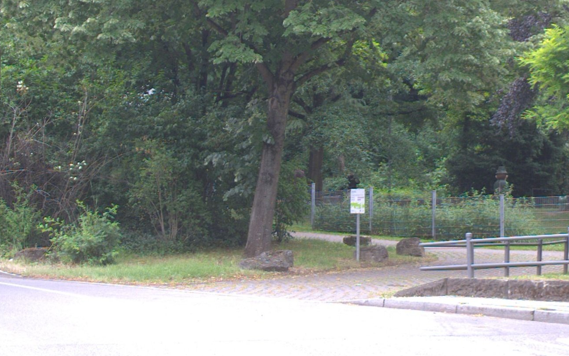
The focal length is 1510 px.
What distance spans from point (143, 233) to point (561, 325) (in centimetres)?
1724

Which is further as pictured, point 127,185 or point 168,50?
point 168,50

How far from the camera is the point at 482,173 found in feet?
198

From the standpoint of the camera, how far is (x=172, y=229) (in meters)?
34.2

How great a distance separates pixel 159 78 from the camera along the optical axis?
1374 inches

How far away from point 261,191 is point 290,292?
8.68 meters

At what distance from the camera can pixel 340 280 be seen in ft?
85.3

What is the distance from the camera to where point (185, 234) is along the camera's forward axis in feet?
108

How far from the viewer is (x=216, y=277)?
1009 inches

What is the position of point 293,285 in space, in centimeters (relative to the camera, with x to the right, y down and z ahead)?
(15, 175, 2461)

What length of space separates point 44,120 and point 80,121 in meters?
0.81

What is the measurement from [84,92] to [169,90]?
4.37 metres

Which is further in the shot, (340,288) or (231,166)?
(231,166)

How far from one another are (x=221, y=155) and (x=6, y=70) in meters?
5.24

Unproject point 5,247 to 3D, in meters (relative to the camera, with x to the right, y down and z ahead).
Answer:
(-5.63, 1.39, 30.45)

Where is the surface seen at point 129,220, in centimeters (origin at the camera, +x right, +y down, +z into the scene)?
(-356, 96, 3461)

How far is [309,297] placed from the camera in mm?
22003

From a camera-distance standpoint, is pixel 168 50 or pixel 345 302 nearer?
pixel 345 302

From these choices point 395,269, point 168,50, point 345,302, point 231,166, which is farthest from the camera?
point 168,50

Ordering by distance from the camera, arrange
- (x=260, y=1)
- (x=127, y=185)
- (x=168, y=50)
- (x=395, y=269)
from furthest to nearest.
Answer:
(x=168, y=50) > (x=127, y=185) > (x=395, y=269) > (x=260, y=1)

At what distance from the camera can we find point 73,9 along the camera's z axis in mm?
26645

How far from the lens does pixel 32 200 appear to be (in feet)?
118

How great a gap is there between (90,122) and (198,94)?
3584mm
